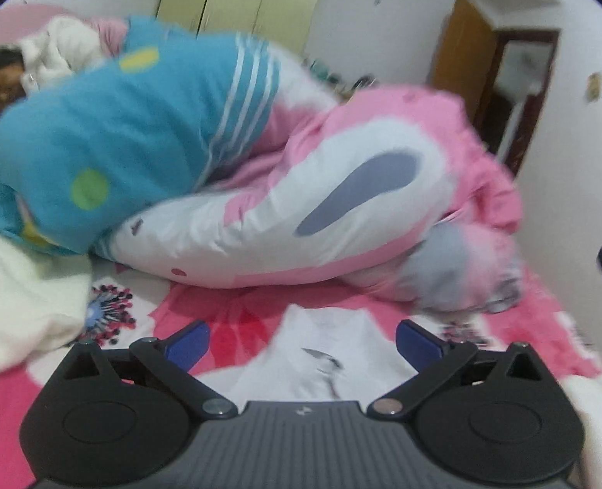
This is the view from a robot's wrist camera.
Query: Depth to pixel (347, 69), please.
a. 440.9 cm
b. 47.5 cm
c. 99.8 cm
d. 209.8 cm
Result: d
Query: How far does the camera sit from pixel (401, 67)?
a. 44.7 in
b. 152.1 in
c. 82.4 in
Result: c
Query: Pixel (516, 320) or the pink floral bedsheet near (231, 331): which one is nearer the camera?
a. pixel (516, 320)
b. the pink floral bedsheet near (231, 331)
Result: b
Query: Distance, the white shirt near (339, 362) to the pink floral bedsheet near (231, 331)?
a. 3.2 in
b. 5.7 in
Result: b
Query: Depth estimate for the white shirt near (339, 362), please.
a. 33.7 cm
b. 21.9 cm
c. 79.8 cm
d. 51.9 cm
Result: a
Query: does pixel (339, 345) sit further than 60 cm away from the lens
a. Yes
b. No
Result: b
